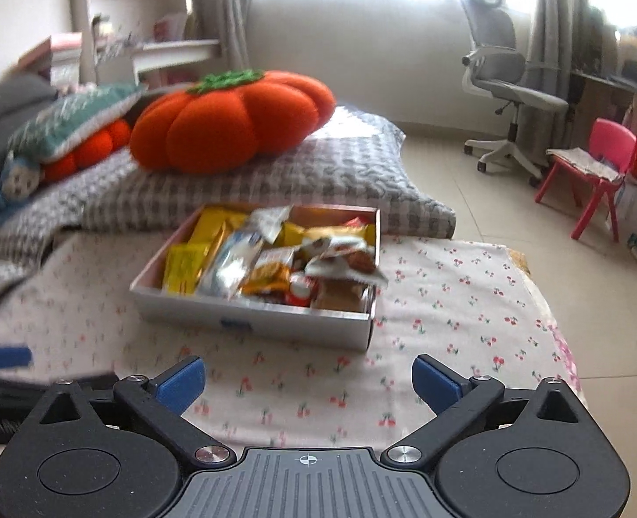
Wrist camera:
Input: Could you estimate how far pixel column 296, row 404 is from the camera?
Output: 253 mm
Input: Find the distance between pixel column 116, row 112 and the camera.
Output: 694 mm
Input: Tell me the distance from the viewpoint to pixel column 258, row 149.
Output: 467 mm
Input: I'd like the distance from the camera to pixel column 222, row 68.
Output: 1837 mm
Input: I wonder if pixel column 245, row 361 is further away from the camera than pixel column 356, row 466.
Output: yes
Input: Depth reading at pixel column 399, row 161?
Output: 605 mm
